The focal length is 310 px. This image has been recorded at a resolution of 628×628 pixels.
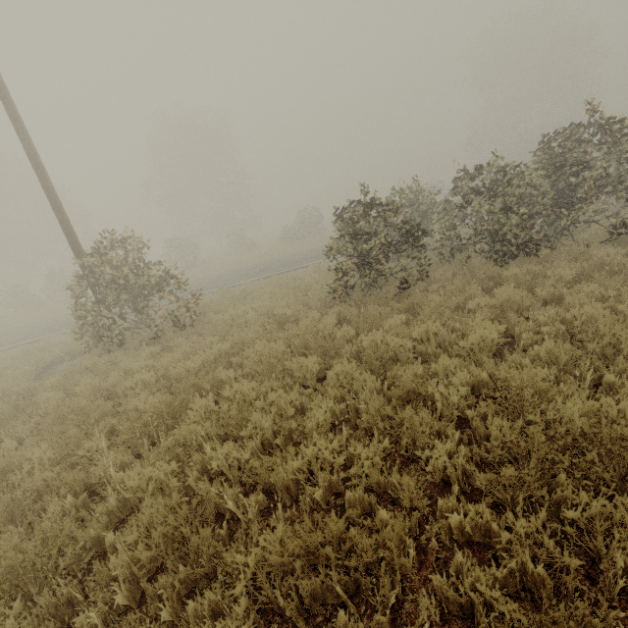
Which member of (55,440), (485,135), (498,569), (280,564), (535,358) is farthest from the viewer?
(485,135)

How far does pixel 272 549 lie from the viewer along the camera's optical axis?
2.54 m

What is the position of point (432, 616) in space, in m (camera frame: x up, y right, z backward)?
(-2.27, 0.88, -2.35)

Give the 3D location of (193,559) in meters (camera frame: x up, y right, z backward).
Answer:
(-2.35, -1.15, -3.00)

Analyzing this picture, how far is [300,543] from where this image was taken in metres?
2.38

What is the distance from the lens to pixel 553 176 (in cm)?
877

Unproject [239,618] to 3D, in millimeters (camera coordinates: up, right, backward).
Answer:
(-2339, -569, -2410)

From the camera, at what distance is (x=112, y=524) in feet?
11.9

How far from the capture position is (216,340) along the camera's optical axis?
824 centimetres

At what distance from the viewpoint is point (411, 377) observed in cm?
472

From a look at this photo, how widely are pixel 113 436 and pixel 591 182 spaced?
11773mm

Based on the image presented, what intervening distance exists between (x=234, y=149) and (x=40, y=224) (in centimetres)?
2642

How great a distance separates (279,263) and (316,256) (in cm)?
239

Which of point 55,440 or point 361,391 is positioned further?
point 55,440

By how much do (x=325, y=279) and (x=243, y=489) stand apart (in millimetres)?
8720

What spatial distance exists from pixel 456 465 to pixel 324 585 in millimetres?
1712

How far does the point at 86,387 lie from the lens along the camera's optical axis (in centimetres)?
658

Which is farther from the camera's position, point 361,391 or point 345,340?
point 345,340

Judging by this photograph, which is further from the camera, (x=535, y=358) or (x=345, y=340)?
(x=345, y=340)

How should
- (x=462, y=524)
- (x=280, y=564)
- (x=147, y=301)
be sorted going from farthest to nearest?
(x=147, y=301) → (x=462, y=524) → (x=280, y=564)

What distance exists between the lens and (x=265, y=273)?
17.4 metres
